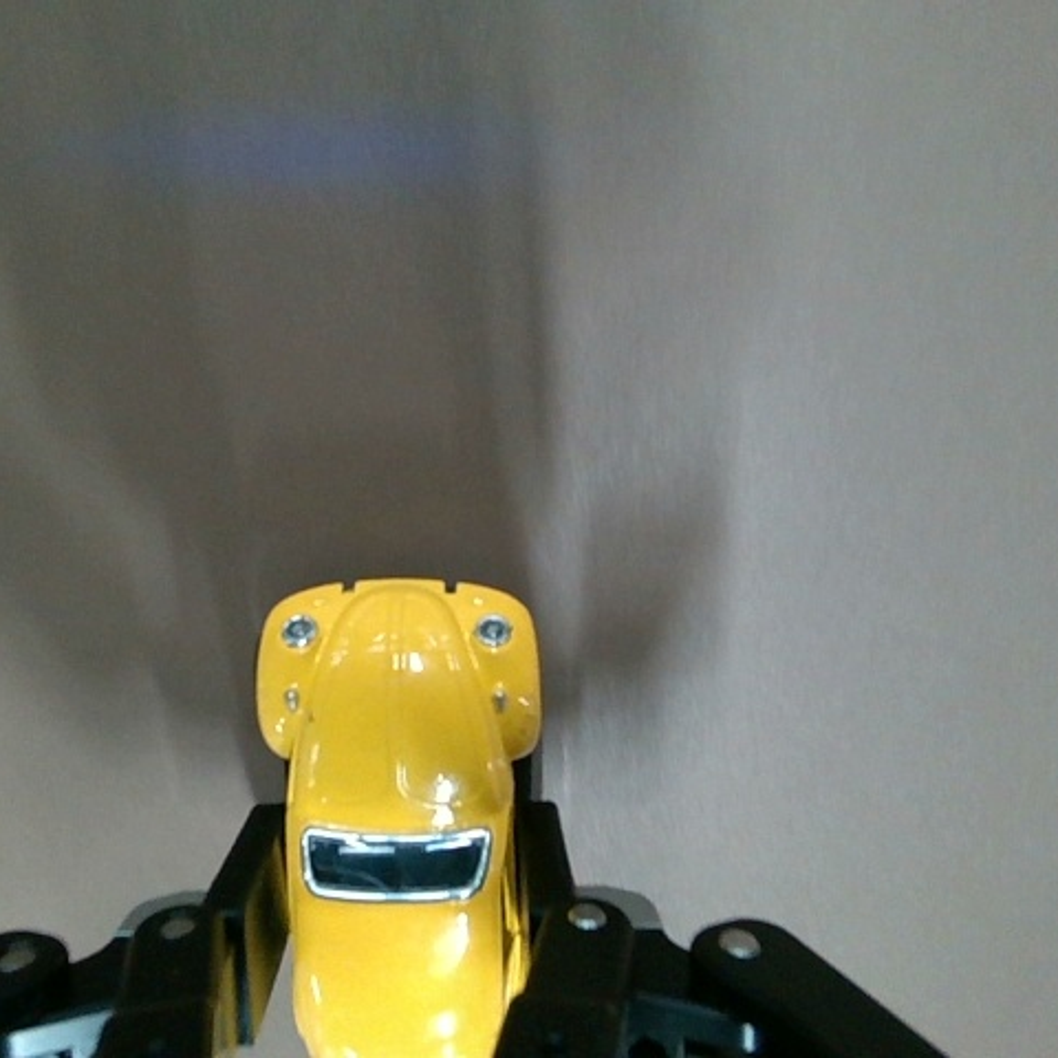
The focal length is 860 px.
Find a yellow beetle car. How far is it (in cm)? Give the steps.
Pixel: (395, 684)
Endpoints: (287, 818), (512, 818)
Span in pixels = 512 - 287 = 225 px
Physical span ≈ 3.3 cm
Depth = focal length × physical span / span in pixels = 860 × 3.3 / 225 = 12.6 cm
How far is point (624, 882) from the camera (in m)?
0.168
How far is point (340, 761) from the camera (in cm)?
12.3
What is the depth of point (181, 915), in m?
0.116
